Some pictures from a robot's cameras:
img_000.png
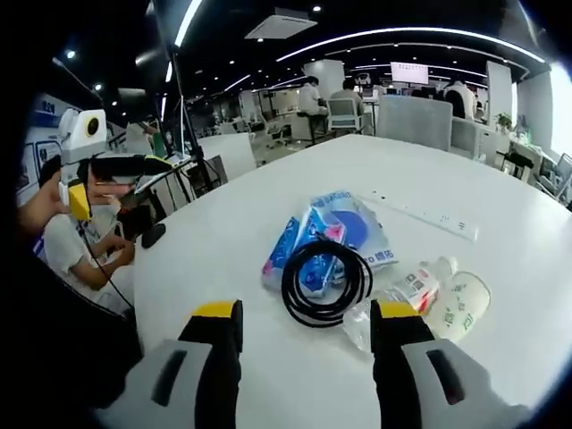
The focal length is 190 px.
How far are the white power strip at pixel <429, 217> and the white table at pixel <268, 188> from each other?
44.5cm.
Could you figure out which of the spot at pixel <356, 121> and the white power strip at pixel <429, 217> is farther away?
The spot at pixel <356, 121>.
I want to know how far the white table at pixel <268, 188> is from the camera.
56.4cm.
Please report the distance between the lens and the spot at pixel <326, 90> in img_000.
442.0cm.
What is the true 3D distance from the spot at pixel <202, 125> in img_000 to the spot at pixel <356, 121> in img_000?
428.9cm.
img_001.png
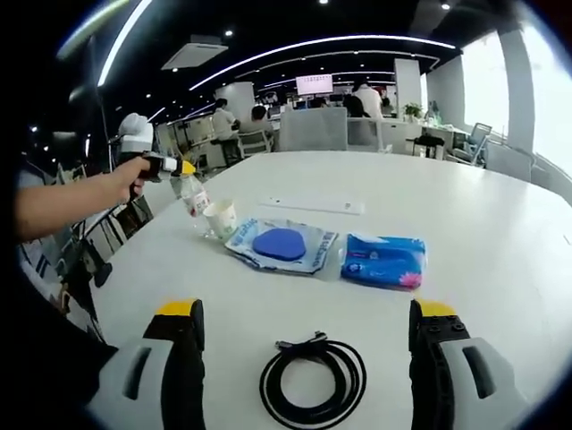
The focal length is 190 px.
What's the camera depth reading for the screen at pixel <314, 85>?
252.6cm.
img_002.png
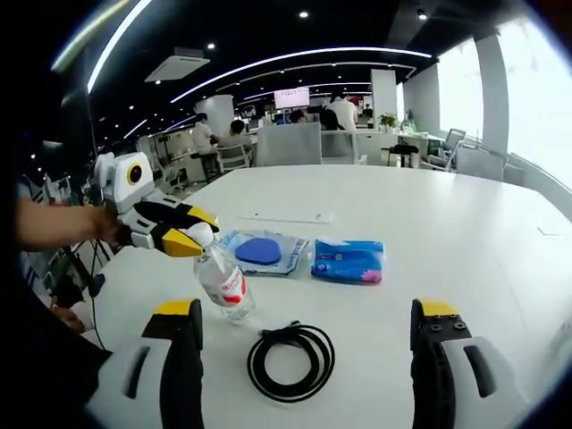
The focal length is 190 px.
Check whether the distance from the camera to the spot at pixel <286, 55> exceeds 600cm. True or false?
False.
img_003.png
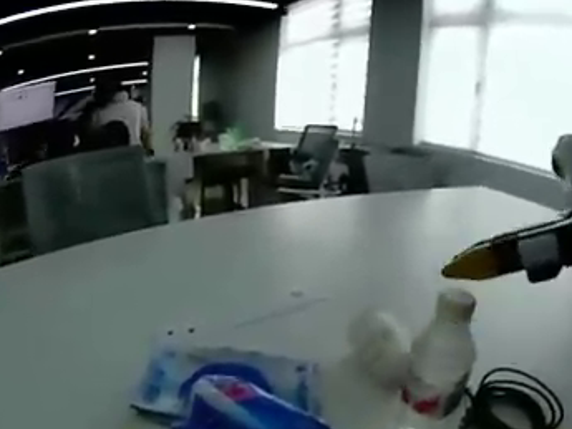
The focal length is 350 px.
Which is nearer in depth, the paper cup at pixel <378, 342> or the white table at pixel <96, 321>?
The paper cup.
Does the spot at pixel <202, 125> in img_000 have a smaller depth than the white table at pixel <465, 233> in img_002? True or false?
False.
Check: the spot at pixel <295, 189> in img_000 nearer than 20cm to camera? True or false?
False.
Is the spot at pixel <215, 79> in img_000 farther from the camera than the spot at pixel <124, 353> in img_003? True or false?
True.
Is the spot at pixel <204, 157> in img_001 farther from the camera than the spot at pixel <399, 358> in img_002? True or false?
True.
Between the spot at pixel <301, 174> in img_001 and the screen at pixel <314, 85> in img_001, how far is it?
268.6cm.
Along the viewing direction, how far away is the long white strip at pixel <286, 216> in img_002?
56.6cm.
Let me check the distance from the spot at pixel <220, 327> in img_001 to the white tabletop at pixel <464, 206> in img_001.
65.5cm.
